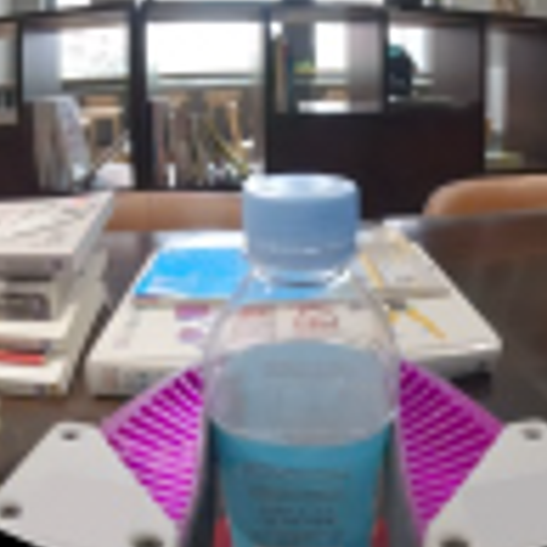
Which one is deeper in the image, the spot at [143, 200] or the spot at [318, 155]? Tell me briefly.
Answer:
It would be the spot at [318, 155].
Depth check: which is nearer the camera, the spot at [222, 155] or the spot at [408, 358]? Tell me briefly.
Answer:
The spot at [408, 358] is closest.
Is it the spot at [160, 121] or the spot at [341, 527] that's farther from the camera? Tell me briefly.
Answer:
the spot at [160, 121]
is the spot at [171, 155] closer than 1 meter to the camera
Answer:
No
